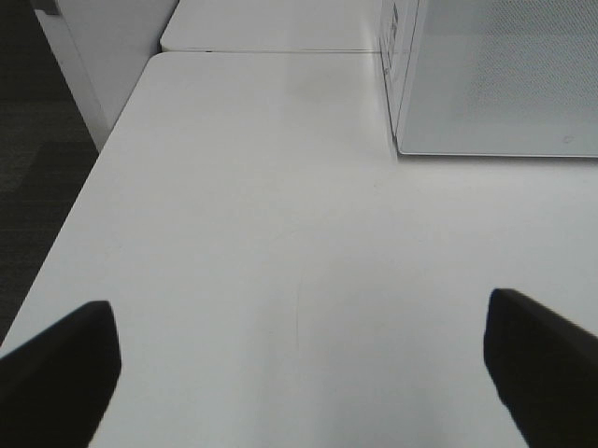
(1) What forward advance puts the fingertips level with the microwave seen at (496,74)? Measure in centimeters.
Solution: approximately 35.6 centimeters
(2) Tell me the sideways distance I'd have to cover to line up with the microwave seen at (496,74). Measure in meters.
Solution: 0.196 meters to the right
